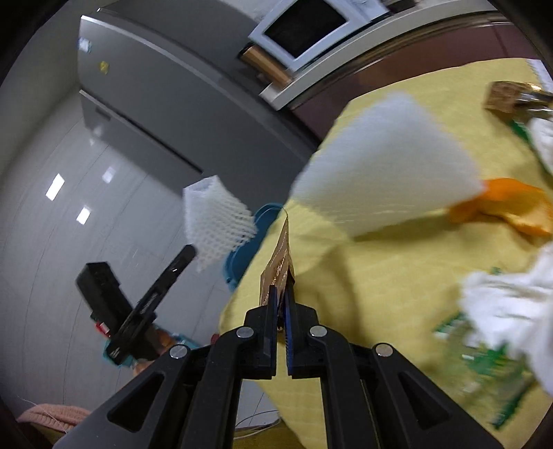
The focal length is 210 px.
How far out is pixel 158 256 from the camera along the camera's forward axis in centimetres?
121.0

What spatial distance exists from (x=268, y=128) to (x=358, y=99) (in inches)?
14.15

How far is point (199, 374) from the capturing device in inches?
2.53

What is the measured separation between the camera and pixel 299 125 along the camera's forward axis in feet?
2.14

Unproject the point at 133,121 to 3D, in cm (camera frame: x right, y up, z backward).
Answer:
(-70.5, 56.7, -72.7)

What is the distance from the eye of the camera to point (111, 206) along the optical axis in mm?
1035

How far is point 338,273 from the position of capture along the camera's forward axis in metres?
0.16

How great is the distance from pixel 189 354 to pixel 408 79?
0.40 meters

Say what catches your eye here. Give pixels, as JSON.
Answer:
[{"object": "white tissue", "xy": [511, 304]}]

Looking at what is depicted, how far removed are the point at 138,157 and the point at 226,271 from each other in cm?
107.5

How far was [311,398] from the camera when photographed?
106 mm

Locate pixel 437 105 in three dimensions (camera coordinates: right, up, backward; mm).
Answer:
(171, 144, -147)

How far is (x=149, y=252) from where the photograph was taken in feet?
3.86

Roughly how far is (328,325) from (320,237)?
87 millimetres

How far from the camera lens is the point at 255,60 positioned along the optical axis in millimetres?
493

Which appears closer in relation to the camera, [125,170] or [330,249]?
[330,249]

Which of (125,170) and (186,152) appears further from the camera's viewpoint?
(125,170)

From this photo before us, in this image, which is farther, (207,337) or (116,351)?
(207,337)
